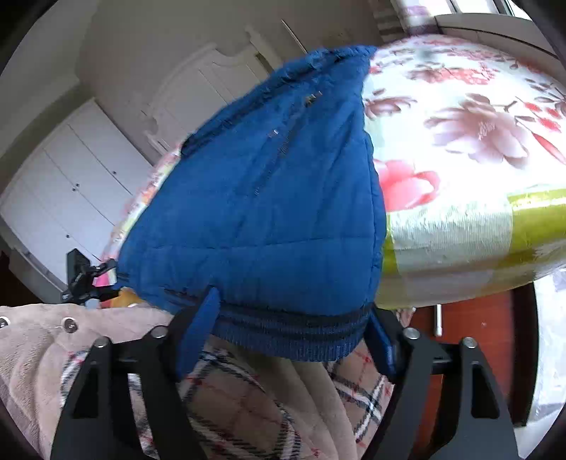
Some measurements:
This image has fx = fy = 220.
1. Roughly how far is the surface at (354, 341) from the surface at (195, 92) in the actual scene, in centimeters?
Straight line: 183.9 centimeters.
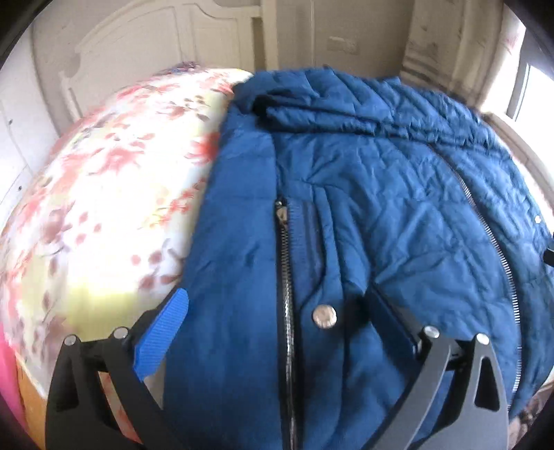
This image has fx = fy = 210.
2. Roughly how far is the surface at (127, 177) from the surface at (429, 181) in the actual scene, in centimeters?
Straight line: 28.8 centimeters.
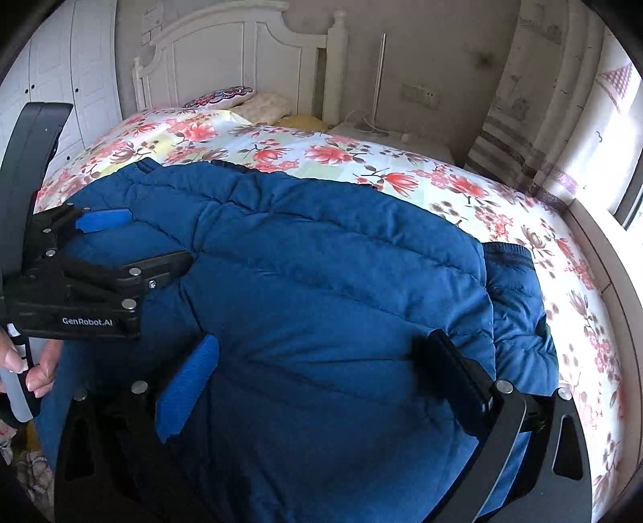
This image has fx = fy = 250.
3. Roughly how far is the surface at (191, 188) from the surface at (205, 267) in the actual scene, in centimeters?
Straight line: 9.8 centimeters.
